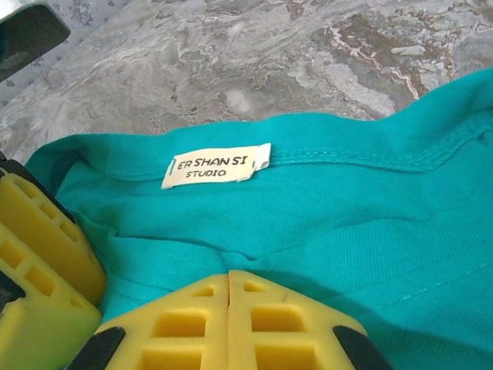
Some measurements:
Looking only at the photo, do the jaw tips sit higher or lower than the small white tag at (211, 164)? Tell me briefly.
In the photo, the jaw tips appear lower than the small white tag at (211, 164).
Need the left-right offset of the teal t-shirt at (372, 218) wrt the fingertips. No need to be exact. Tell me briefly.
4 cm to the right.
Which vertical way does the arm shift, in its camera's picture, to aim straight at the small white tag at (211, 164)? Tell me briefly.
Up, in its own frame.
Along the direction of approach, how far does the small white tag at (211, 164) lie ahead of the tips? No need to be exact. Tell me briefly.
5 cm ahead.
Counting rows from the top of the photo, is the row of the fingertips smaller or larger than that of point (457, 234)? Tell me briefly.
The row number is larger for the fingertips.
